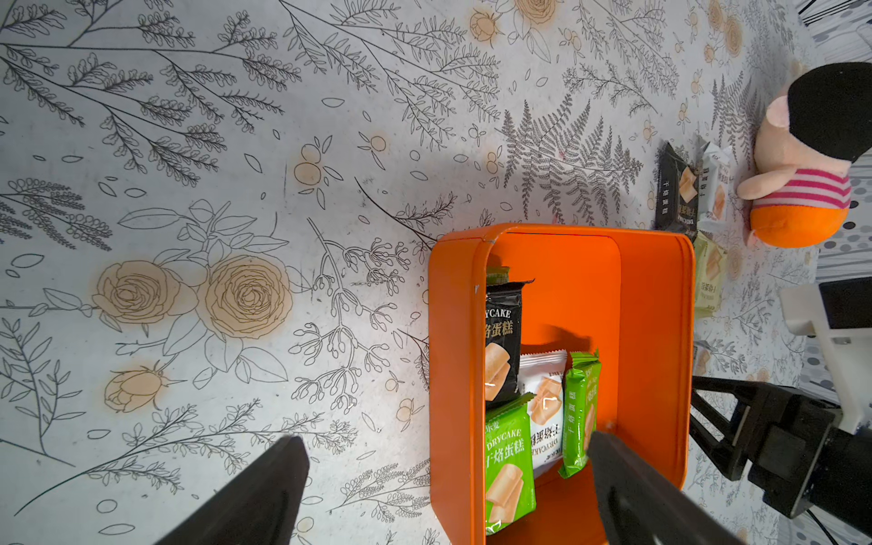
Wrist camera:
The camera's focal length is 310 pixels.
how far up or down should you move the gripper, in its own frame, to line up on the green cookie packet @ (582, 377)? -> down by 7.4 centimetres
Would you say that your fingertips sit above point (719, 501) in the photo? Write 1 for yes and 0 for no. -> 1
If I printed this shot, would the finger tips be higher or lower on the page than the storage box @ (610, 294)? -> lower
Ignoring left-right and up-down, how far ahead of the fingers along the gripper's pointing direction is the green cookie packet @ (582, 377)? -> approximately 10.3 centimetres
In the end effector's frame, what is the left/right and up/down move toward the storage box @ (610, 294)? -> right by 14.8 centimetres, then down by 4.8 centimetres
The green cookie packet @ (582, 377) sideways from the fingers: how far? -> right by 10.2 centimetres
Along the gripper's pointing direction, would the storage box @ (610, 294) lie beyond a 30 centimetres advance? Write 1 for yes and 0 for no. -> 0
